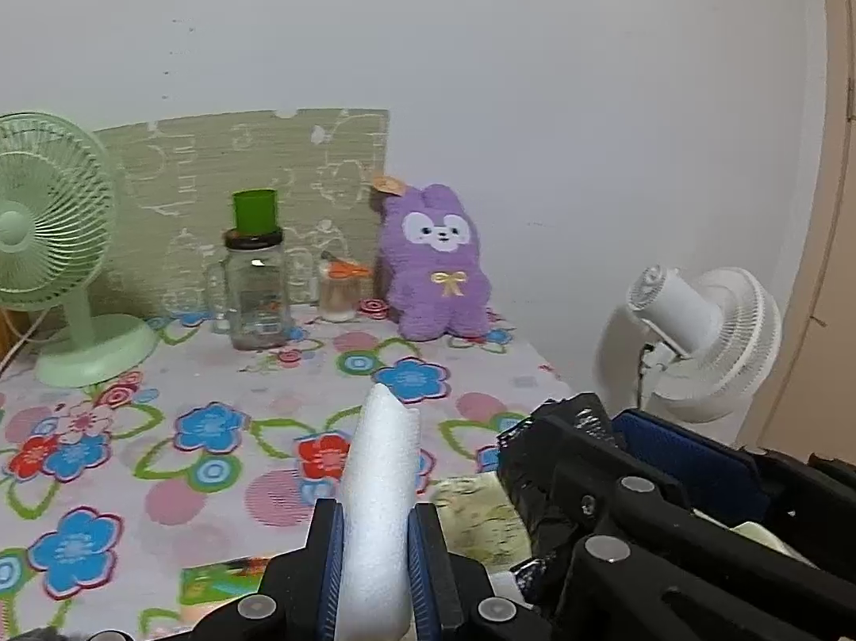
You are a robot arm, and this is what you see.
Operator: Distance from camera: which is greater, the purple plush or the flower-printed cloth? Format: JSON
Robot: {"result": "purple plush"}
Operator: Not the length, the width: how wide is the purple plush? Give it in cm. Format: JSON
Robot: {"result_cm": 11.8}
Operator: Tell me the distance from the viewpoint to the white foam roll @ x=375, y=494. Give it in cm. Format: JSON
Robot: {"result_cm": 11.9}
